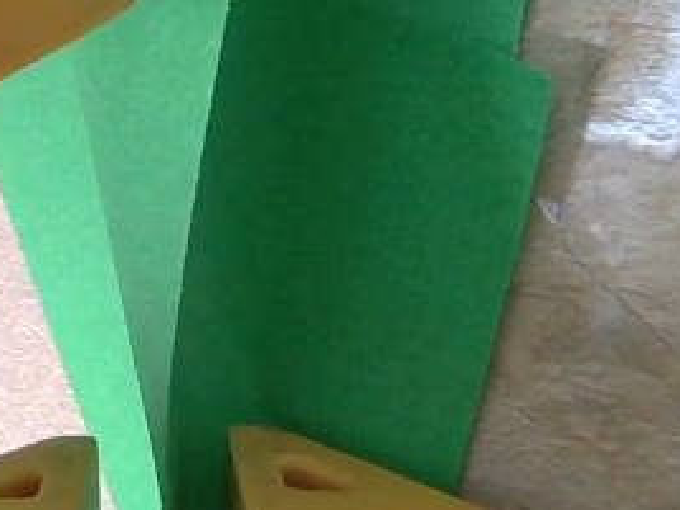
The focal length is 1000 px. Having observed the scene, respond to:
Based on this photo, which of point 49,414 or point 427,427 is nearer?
point 427,427

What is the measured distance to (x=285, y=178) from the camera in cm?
8.4

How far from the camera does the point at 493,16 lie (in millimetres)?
73

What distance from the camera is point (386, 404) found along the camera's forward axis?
0.283ft

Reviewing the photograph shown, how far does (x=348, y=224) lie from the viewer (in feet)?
0.271

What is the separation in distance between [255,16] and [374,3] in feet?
0.034

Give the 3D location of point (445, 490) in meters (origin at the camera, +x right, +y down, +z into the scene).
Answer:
(0.008, 0.019, 0.086)

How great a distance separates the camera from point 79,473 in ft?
0.271

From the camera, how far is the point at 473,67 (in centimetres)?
7.5

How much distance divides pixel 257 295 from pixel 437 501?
22mm

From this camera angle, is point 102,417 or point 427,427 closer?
point 427,427

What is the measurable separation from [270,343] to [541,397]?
0.89 inches

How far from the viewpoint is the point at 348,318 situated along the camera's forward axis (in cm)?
8.5

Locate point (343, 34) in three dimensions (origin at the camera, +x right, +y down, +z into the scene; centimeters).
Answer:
(0.0, -1.7, 7.8)

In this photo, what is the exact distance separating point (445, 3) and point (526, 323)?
0.97 inches

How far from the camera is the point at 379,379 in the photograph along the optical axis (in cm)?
8.6

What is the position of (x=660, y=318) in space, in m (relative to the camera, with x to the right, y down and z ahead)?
(0.021, 0.004, 0.073)

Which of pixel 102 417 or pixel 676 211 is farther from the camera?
pixel 102 417

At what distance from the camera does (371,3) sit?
77 millimetres
